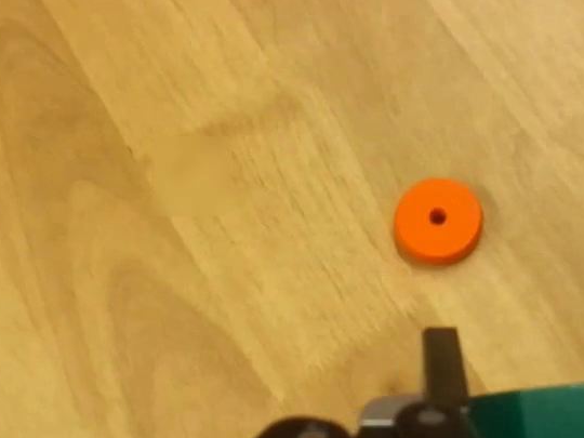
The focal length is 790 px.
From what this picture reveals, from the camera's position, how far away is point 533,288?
31.8 centimetres

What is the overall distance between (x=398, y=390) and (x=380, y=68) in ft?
0.482

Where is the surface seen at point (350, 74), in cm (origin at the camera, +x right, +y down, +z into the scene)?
(2.8, -6.6, 36.9)

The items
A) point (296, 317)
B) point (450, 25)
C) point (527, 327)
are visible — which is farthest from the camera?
point (450, 25)

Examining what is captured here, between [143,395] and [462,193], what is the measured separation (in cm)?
16.1

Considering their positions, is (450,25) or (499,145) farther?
(450,25)

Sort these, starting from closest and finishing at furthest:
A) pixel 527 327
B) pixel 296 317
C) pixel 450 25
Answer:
pixel 527 327 < pixel 296 317 < pixel 450 25

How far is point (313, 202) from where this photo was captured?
35.4 centimetres

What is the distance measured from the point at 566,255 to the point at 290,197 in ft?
0.403

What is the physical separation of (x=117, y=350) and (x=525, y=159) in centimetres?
19.6

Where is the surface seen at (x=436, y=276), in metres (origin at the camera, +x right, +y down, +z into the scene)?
(0.061, 0.024, 0.330)

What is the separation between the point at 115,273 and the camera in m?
0.367

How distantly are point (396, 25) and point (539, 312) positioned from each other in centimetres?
14.9

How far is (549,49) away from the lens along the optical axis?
13.76 inches

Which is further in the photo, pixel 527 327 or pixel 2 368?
pixel 2 368

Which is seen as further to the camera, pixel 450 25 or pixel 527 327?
pixel 450 25

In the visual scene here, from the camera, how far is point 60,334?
1.195ft

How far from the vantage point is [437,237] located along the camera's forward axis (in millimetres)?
325

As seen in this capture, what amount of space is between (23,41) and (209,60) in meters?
0.096

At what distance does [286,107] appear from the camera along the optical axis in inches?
14.64

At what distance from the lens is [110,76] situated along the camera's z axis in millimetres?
399

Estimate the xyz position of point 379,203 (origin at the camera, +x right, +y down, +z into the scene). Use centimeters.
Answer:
(3.8, -0.7, 34.7)

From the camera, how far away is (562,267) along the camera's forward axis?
0.318m
